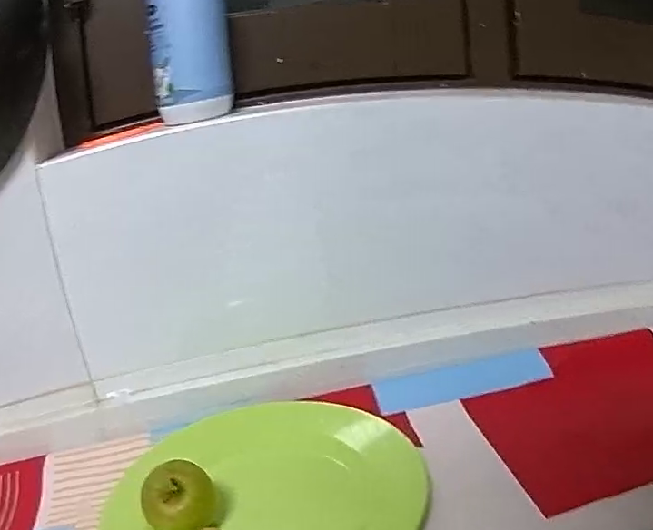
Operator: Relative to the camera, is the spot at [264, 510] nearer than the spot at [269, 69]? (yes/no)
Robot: yes
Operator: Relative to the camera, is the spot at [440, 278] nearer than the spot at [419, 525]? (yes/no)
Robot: no
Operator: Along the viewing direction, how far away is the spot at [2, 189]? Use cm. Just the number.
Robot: 38.4
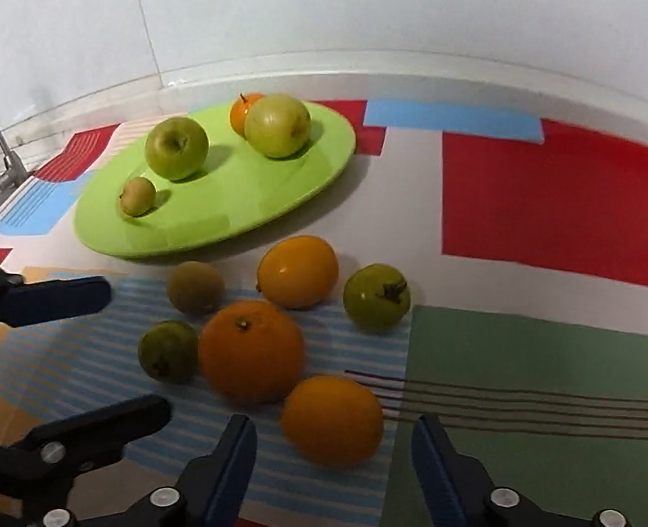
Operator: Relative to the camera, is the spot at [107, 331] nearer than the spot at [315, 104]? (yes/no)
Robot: yes
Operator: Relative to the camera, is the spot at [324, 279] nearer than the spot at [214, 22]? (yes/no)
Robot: yes
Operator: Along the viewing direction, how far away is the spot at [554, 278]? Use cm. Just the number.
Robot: 18.1
